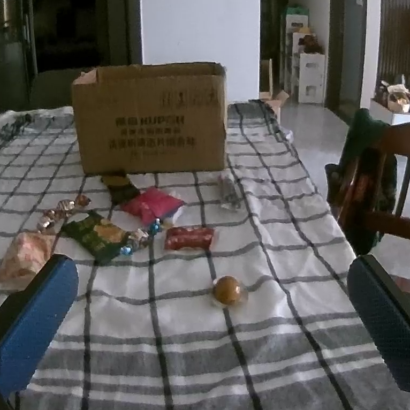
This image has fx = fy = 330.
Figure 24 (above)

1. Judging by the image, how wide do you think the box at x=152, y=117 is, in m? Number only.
0.229
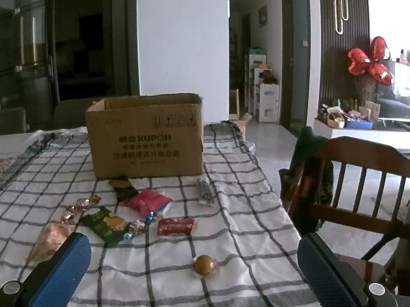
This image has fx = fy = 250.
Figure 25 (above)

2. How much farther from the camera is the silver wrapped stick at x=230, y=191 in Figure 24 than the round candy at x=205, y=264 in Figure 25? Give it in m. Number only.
0.154
